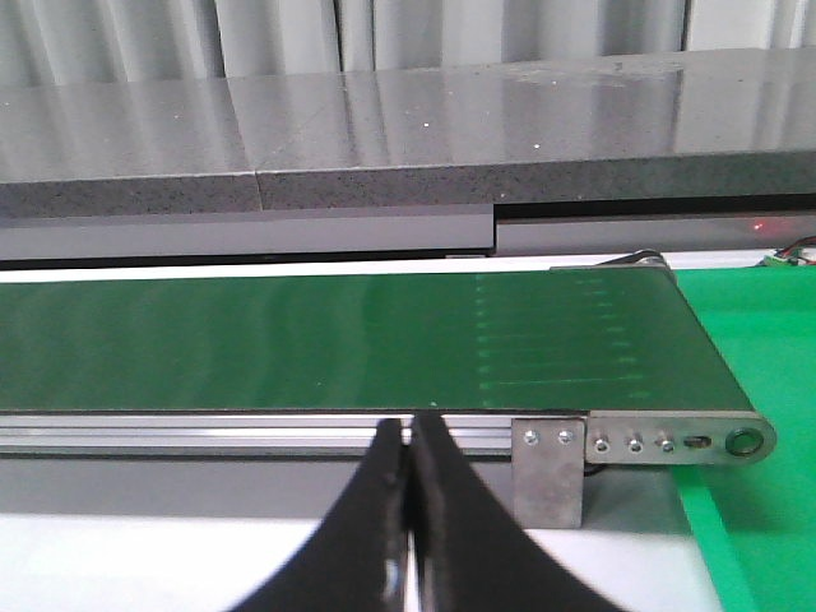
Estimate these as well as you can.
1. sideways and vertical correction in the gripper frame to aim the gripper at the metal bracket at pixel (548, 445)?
Right 2.5 in; down 4.0 in
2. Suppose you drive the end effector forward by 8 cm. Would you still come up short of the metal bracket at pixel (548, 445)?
Yes
